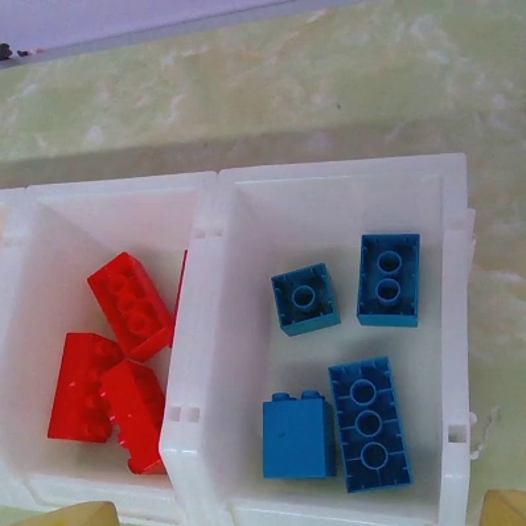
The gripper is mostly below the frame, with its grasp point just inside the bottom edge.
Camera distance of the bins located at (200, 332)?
24.0 cm
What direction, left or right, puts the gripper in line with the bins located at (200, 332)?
left
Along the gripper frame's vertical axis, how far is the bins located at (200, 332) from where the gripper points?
3.5 cm down
